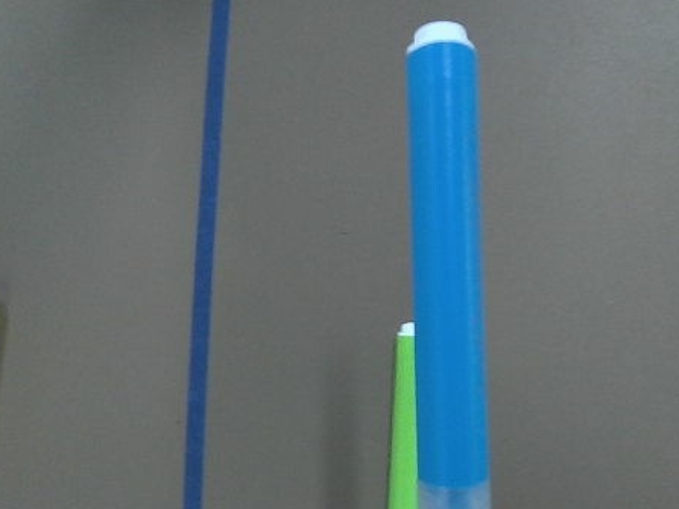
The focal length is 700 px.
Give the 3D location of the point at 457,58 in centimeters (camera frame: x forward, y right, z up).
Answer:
(14.5, 2.5, 4.1)

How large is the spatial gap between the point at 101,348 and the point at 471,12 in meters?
0.262

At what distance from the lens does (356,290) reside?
35.5 centimetres

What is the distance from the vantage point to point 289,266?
36.4cm

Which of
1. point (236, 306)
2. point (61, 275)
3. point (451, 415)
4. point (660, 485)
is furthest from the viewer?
point (61, 275)

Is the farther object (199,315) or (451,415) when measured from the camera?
(199,315)

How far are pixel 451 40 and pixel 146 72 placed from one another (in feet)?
0.936

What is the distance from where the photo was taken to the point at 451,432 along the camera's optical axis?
5.61 inches

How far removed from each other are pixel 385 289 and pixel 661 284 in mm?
133

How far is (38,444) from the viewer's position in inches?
15.15

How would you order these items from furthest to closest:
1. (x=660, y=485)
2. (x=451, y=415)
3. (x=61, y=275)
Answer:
(x=61, y=275) → (x=660, y=485) → (x=451, y=415)

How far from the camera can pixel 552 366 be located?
12.98 inches

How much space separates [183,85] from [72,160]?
0.244 ft

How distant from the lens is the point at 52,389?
386 millimetres

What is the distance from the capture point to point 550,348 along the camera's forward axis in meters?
0.331

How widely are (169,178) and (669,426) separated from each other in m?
0.281

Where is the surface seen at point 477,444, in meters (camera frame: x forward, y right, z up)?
(0.144, 0.029, -0.039)

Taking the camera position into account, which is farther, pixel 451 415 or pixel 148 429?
pixel 148 429

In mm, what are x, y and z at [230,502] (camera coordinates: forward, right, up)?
(358, -55, -125)

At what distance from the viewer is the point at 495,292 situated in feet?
1.113

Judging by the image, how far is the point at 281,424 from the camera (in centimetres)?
35.6

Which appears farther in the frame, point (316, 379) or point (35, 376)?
point (35, 376)

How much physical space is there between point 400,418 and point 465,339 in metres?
0.200
